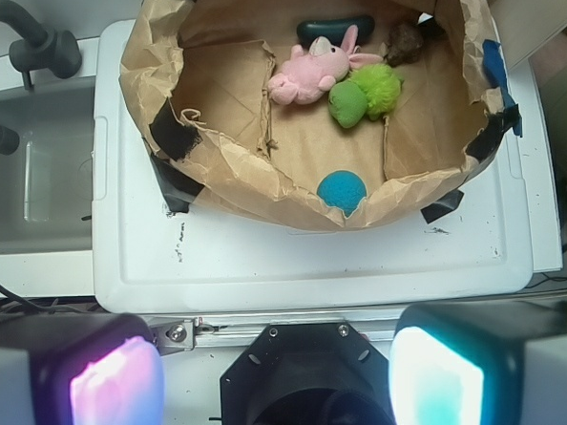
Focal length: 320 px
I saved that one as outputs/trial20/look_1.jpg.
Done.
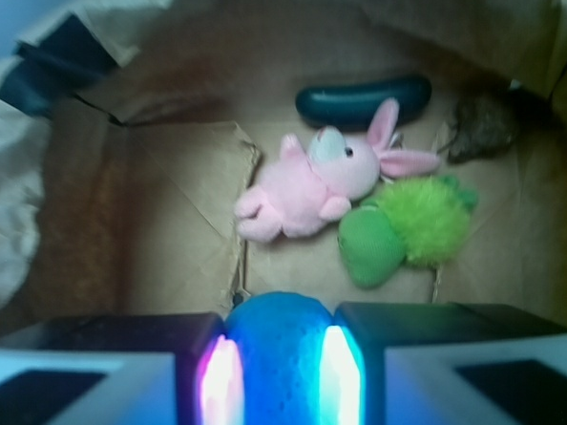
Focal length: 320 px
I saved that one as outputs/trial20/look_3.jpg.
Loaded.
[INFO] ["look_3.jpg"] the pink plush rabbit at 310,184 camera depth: 0.156m
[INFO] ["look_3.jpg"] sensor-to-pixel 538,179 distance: 0.165m
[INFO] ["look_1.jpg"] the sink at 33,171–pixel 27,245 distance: 0.126m
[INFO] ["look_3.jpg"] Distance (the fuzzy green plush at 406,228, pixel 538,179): 0.086m
